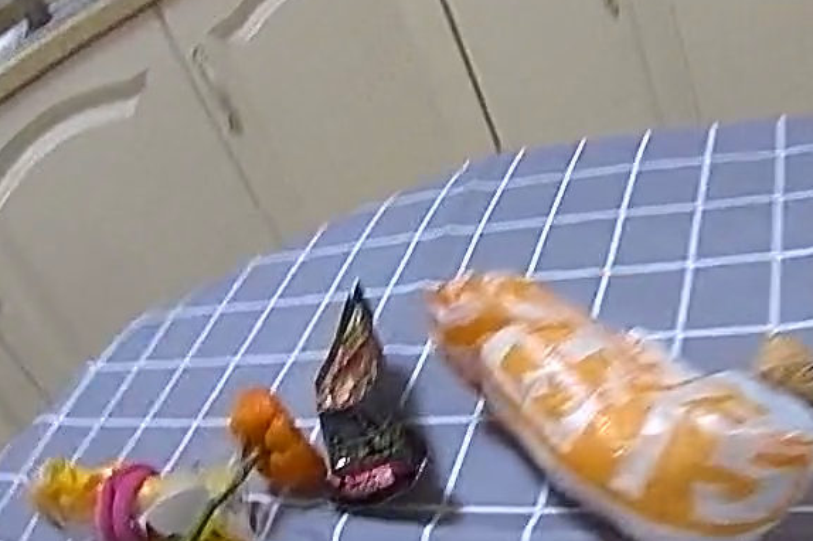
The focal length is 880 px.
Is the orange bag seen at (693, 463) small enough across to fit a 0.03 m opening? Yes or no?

No

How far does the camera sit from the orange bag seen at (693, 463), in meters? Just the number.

0.21

